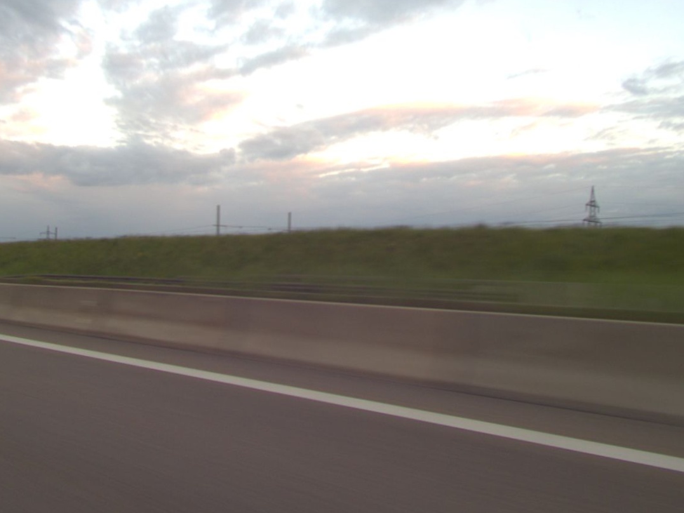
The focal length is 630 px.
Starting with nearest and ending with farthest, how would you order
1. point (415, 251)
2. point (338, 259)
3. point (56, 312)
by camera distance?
point (56, 312)
point (415, 251)
point (338, 259)

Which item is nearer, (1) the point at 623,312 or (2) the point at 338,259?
(1) the point at 623,312

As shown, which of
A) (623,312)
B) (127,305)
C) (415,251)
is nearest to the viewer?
(623,312)

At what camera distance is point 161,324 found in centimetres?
1015

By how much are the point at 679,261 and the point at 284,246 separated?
23.1m

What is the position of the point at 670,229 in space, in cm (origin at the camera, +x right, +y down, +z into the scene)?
(1428, -116, 2887)

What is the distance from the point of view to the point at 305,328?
831cm

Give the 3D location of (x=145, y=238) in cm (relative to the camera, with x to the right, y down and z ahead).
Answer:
(-1773, -161, 5574)

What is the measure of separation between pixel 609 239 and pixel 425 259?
8.78 metres

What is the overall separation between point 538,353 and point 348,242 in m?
32.7

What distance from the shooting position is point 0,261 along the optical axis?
6360cm

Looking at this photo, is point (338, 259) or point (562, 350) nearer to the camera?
point (562, 350)

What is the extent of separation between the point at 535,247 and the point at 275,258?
54.4 feet

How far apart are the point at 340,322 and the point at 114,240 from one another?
52614mm

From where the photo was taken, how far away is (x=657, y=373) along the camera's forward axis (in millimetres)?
5849

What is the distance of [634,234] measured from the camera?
29.5 metres

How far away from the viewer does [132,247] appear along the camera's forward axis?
52920 mm

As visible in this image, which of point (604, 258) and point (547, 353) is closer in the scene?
point (547, 353)

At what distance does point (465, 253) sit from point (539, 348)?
26873 mm

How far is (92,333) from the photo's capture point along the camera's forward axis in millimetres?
11106

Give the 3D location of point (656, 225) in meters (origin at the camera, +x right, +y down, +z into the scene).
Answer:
(14.03, -1.38, 29.64)

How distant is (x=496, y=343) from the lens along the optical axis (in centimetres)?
678

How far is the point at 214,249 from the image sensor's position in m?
46.0
